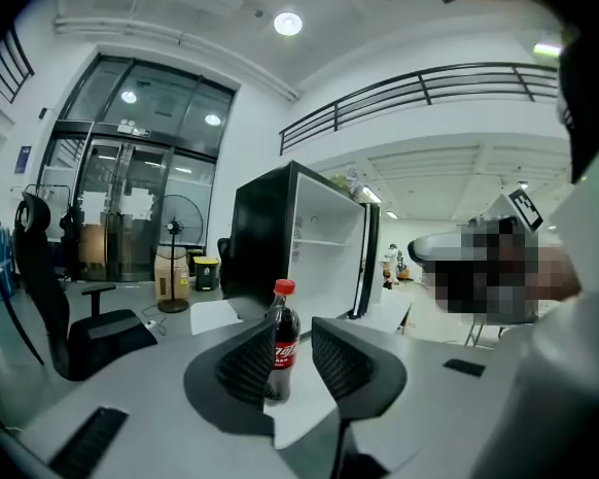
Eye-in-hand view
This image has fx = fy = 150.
Please determine how far apart the bottle at (281, 339) and the spot at (188, 170) are. (Unit: inches) Roughly is fine.
134 inches.
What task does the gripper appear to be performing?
Grasping a bottle of cola
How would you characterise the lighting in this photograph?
Bright, cool-toned indoor lighting
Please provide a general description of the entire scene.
A wide-angle view shows two dark gripper jaws positioned around a cola bottle with a red cap, with an open black and white refrigerator behind it. To the left are a black office chair, a standing fan and tall glass doors, while a railed upper level runs overhead. Part of the right side is obscured by pixelation.
